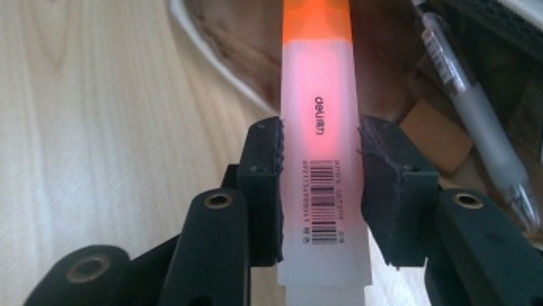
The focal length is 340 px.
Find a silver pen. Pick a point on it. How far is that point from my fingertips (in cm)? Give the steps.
Where the fingertips would meet: pixel (318, 145), depth: about 11.2 cm
Silver pen: pixel (506, 168), depth: about 12.1 cm
Ahead = object depth - fingertip depth = 12.1 - 11.2 = 0.9 cm
Right of the fingertips: about 6.8 cm
Down from the fingertips: about 0.9 cm
Total distance = sqrt(ahead^2 + right^2 + down^2) = sqrt(0.9^2 + 6.8^2 + 0.9^2) = 6.9 cm
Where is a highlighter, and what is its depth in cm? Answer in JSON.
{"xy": [325, 264], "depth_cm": 7.4}
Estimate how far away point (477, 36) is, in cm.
15.1
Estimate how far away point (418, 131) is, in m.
0.13
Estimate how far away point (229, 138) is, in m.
0.14
